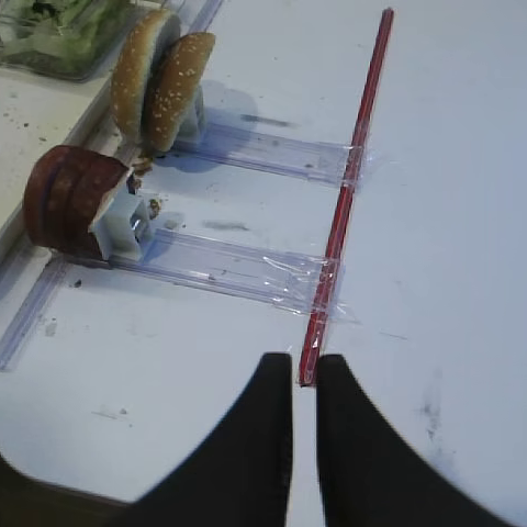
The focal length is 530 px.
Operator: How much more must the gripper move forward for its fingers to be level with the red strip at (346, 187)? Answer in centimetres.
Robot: 27.8
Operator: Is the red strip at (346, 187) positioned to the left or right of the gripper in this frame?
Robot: right
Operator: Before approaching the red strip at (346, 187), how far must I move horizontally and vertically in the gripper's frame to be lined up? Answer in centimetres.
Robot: right by 3.2, down by 2.8
